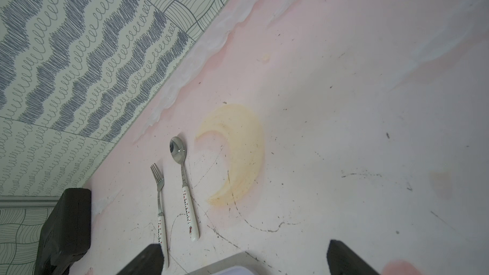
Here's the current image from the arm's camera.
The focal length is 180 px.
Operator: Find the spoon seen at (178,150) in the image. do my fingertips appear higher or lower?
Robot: In the image, the fingertips appear lower than the spoon seen at (178,150).
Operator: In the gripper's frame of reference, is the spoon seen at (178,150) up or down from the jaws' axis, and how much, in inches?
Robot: For the arm to point straight at the spoon seen at (178,150), its up/down shift in the gripper's frame is 2.4 inches down.
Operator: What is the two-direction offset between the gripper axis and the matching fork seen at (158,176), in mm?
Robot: In the end effector's frame, pointing the fingers straight at the matching fork seen at (158,176) calls for a shift of 178 millimeters left and 126 millimeters down.
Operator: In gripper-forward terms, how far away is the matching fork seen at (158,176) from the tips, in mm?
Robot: I'd say 247 millimeters.
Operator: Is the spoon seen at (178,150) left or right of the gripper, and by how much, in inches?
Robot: Roughly 4.8 inches left for the spoon seen at (178,150).
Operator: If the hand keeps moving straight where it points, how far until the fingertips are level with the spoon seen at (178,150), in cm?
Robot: 23.2 centimeters more.
